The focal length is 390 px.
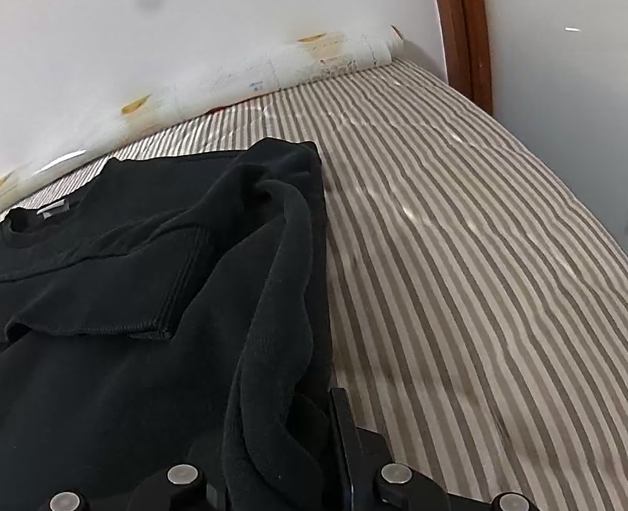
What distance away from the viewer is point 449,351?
175mm

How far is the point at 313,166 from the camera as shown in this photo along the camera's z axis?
0.267 meters

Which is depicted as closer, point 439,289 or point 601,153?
point 439,289

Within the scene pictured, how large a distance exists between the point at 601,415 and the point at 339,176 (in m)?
0.240

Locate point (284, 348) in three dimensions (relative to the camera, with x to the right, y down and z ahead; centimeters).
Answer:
(-0.9, 2.9, 11.8)

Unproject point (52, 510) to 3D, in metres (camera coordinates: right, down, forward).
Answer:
(-0.054, 0.052, 0.054)

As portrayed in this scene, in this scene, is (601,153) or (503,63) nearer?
(601,153)

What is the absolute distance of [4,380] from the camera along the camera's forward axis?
17.1 centimetres

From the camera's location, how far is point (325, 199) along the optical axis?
0.277 m

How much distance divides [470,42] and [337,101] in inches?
10.20

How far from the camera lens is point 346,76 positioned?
0.468 meters

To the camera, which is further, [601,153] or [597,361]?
[601,153]

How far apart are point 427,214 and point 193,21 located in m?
0.421

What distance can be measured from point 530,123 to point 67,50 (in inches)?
25.16

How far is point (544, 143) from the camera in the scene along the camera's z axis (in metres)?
0.422

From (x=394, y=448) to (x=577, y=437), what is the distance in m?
0.085

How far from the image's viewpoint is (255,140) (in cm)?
37.7

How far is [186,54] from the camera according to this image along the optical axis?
1.539 feet

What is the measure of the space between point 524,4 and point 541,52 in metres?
0.062

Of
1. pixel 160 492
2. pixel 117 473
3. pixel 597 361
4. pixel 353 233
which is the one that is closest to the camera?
pixel 160 492

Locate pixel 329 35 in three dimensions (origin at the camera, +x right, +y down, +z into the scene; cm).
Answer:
(2.5, -30.0, 46.9)

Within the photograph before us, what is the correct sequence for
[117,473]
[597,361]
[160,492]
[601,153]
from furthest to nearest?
[601,153], [597,361], [117,473], [160,492]

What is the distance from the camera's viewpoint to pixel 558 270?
0.193 m
